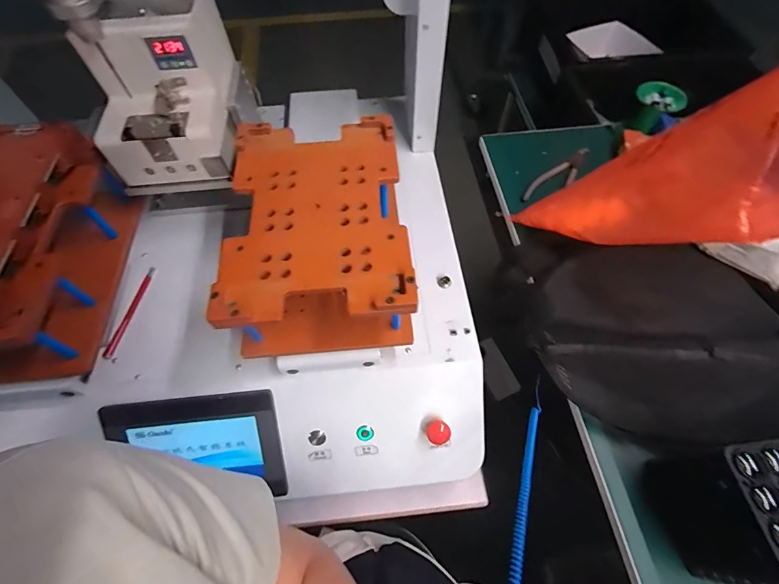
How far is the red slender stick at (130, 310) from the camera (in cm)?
50.5
